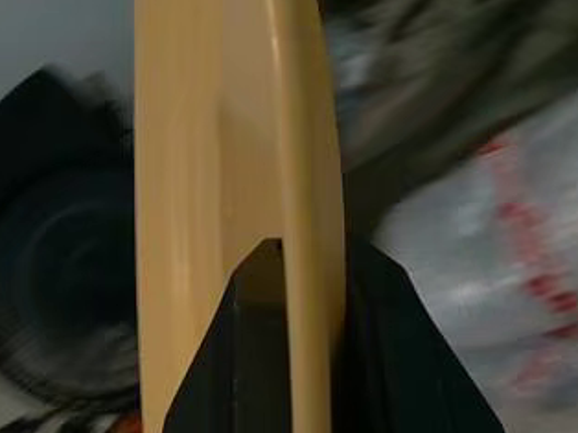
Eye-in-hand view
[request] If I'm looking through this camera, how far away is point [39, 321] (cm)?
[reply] Roughly 88.3 cm.
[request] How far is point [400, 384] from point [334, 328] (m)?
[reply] Looks like 0.009 m.
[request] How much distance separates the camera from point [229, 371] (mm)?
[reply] Point [229, 371] sits about 75 mm away.
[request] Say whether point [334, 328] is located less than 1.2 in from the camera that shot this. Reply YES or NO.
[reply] NO
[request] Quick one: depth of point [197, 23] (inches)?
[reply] About 7.2 in.
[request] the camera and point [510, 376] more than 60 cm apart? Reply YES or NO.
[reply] YES
